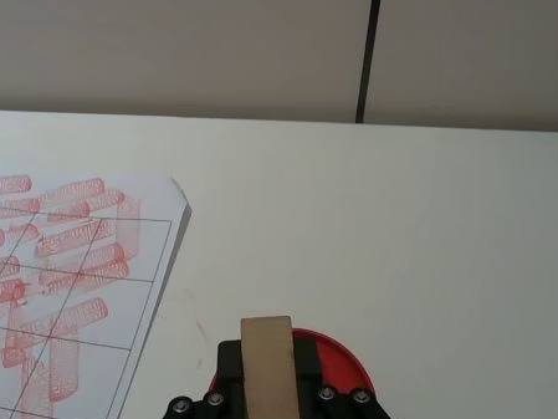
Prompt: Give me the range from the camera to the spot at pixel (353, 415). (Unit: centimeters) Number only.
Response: 14.1

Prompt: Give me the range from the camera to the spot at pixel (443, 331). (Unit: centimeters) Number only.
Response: 21.6

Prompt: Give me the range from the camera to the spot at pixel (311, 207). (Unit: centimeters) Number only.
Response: 25.5

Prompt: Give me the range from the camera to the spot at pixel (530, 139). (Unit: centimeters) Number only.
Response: 28.0

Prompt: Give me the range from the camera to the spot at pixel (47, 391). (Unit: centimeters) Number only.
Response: 19.7

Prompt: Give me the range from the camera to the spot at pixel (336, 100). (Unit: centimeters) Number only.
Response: 28.6

